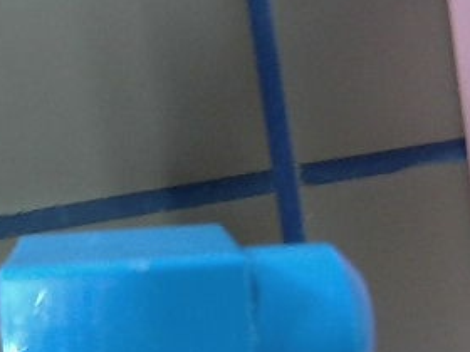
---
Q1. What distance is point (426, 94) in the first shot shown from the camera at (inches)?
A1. The camera is 14.1 in from point (426, 94) in the first shot shown.

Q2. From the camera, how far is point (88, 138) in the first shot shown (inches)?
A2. Estimated at 13.2 in.

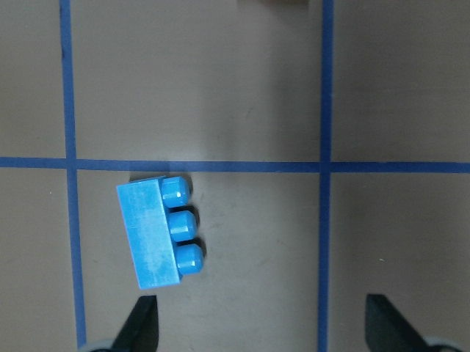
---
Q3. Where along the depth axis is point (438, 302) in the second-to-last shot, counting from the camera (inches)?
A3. It's 14.1 in away.

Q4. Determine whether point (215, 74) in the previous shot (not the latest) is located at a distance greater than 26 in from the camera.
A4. nope

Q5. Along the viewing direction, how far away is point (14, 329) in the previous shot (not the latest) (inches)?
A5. About 4.8 in from the camera.

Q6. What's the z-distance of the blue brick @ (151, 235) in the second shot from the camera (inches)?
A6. I'd estimate 11.6 in.

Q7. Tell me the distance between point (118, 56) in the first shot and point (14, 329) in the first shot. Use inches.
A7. 9.1 in

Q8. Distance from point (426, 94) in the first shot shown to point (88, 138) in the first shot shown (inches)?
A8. Around 6.0 in, point to point.

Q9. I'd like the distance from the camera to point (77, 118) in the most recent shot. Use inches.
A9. Depth: 12.5 in.

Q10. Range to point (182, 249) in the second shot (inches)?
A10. 12.0 in, roughly.

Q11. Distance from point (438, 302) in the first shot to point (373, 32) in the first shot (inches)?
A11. Roughly 4.8 in.

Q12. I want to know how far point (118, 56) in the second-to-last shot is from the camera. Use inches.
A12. Estimated at 13.3 in.

